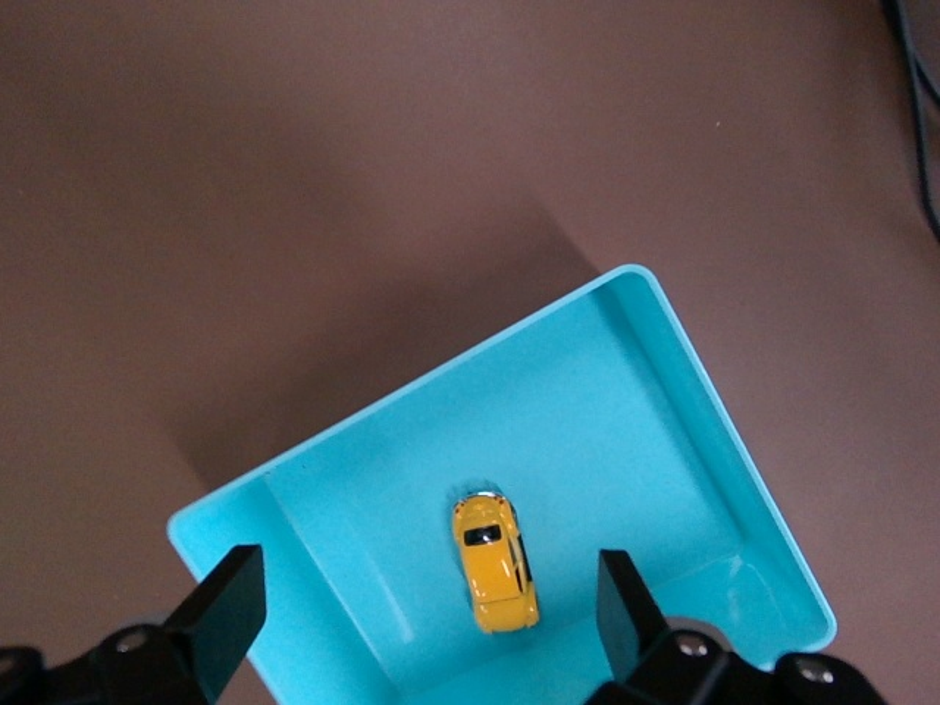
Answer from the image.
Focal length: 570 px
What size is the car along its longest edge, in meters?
The object referred to as the car is roughly 0.103 m long.

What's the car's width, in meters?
To fit around the car, the fingers should spread 0.047 m.

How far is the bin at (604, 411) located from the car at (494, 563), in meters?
A string stretched from the bin to the car would measure 0.132 m.

